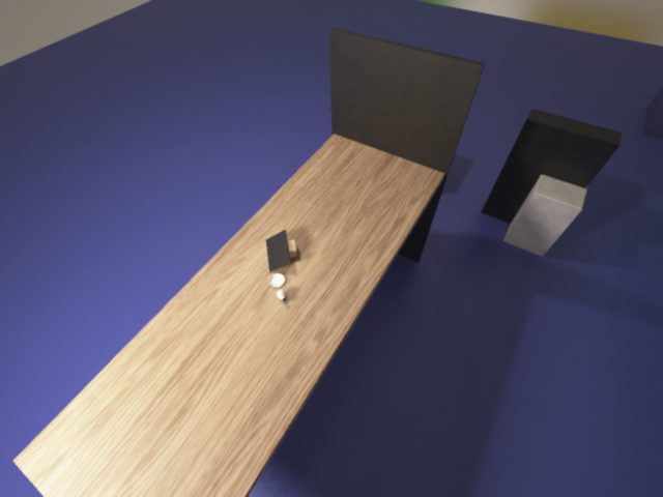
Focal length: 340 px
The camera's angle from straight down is 36°.
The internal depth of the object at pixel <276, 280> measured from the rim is 0.6 cm.
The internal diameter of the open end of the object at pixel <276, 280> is 4.8 cm.
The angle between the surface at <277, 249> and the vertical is 63°.
